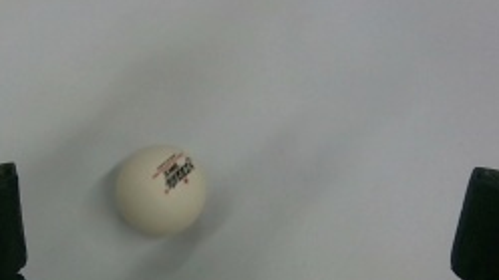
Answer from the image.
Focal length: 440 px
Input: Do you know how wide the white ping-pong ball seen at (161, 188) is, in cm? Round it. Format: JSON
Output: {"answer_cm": 4}
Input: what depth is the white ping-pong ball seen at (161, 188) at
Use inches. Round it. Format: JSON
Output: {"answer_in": 7}
